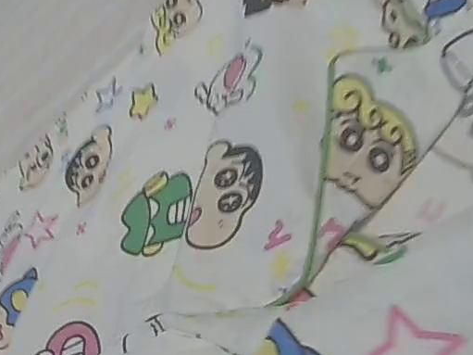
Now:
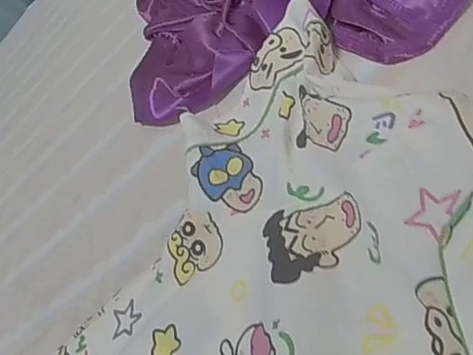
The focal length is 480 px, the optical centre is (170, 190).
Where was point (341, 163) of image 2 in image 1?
out of view
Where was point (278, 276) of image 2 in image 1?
[251, 11]
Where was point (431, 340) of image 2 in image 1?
[387, 28]
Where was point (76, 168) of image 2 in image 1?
[69, 10]
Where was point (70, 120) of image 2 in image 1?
out of view
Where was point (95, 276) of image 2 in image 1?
[81, 80]
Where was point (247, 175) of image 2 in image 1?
out of view
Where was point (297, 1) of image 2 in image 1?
out of view
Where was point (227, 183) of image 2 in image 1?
out of view
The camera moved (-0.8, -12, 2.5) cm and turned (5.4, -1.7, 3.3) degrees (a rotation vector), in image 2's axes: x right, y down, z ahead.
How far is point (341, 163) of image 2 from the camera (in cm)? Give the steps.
Match in image 1: out of view, so can't triangulate
Depth by eye ≈ 22.9 cm
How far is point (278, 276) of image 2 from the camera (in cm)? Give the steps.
Match in image 1: (251, 11)
Lens distortion: too large to triangulate
Depth by eye ≈ 23.9 cm
